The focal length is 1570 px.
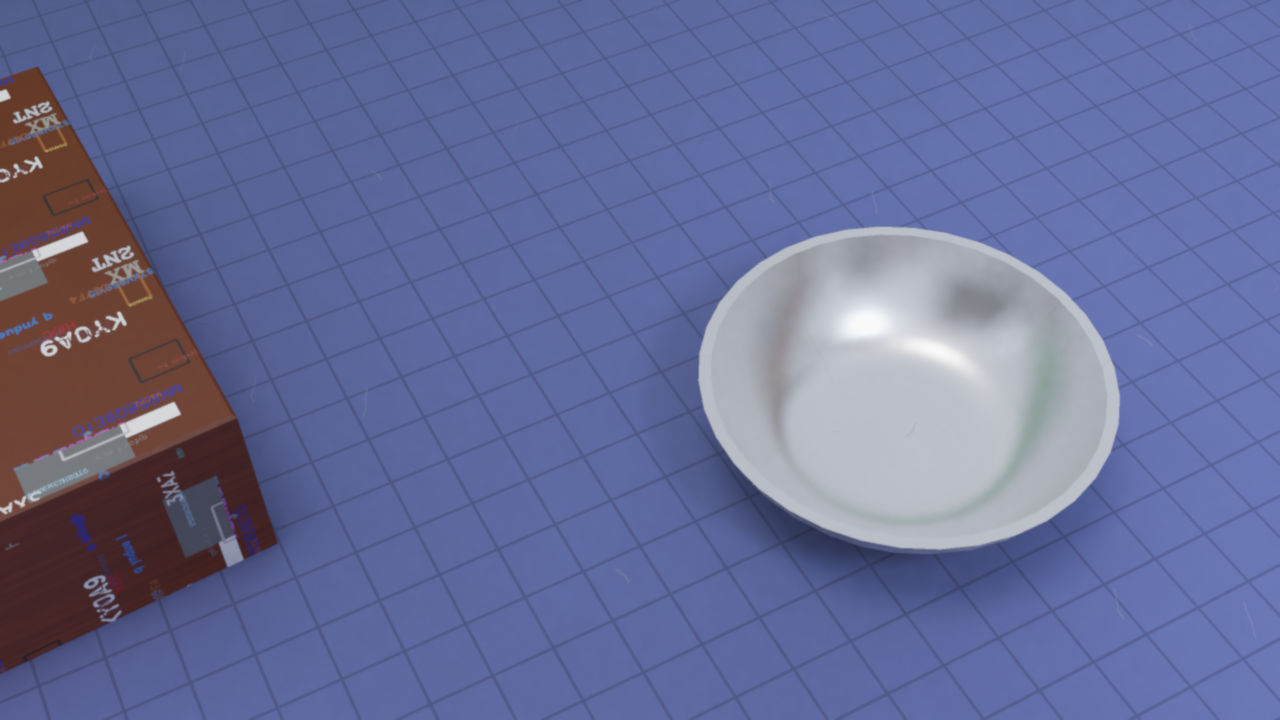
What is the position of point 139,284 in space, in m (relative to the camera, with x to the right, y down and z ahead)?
(-0.122, -0.018, 0.384)

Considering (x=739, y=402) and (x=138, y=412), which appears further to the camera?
(x=739, y=402)

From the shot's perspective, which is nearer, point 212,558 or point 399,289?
point 212,558

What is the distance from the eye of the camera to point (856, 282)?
0.432m

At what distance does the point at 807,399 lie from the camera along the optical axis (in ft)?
1.386

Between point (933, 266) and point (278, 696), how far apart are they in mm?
204

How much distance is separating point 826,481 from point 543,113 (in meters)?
0.168

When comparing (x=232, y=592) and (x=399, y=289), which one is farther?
(x=399, y=289)

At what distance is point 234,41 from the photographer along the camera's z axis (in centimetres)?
52.9

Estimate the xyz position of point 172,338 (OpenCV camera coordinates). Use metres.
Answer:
(-0.111, -0.005, 0.373)

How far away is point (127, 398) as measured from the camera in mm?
361

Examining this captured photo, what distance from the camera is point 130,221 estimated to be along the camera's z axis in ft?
1.554

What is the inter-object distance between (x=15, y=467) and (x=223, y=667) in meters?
0.069

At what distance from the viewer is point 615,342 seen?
441 mm

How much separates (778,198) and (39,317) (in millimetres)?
215

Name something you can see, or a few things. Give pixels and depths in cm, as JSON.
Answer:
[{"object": "bowl", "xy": [908, 389], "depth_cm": 42.5}]

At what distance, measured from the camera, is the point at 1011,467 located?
1.329ft

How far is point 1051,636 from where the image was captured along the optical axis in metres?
0.380
